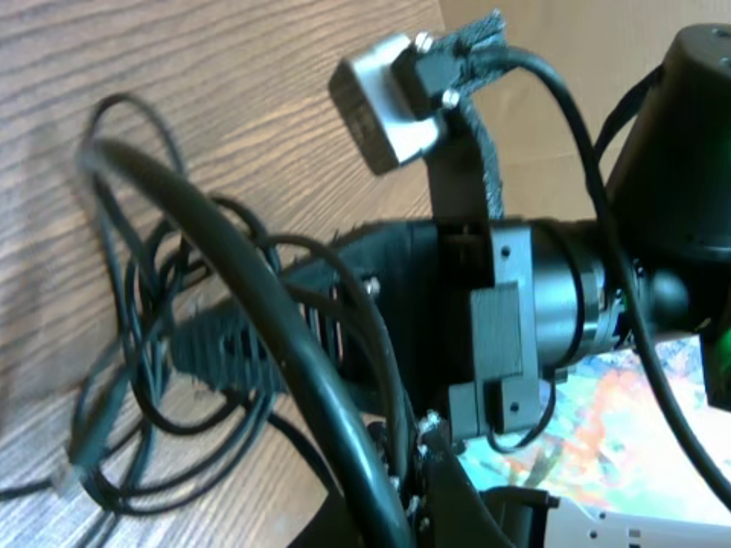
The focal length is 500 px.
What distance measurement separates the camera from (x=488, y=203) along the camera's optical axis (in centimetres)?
16.4

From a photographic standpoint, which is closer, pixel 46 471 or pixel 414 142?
pixel 414 142

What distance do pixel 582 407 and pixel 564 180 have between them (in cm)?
54.3

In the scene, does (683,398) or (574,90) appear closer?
(574,90)

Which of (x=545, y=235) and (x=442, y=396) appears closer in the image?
(x=442, y=396)

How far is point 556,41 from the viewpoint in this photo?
2.216ft

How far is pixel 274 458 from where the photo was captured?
0.38 meters

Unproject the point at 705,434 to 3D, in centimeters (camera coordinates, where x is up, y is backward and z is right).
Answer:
(-32.9, -94.1, 69.5)

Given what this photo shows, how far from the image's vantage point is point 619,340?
181mm

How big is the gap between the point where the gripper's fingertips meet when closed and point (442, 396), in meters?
0.06

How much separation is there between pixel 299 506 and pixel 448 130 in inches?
13.17

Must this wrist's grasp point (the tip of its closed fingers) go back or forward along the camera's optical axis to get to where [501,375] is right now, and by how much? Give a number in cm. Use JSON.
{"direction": "forward", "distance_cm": 4.6}

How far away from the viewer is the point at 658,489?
3.571 ft

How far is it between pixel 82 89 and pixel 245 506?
0.910 ft

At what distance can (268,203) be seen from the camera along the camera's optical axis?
38.8 cm

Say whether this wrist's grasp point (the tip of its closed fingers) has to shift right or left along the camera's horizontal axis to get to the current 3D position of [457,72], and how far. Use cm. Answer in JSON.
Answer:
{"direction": "right", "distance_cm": 2.1}

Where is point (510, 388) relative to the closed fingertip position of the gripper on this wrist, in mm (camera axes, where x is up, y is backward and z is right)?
(0, -46, 34)

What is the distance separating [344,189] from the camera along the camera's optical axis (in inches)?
18.81

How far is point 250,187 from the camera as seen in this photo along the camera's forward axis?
373mm

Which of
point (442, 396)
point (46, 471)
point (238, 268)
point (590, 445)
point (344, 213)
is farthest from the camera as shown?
point (590, 445)

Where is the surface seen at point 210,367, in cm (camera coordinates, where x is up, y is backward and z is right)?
(-2.7, -14.8, -4.4)

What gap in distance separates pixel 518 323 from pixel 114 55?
0.898 feet

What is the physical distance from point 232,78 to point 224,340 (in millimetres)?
275

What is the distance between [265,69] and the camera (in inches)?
15.53

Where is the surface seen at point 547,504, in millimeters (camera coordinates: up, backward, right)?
(-194, -400, 153)

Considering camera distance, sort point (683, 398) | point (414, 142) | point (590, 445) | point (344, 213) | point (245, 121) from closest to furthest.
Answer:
1. point (414, 142)
2. point (245, 121)
3. point (344, 213)
4. point (683, 398)
5. point (590, 445)

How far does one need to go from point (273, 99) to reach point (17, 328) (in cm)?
24.3
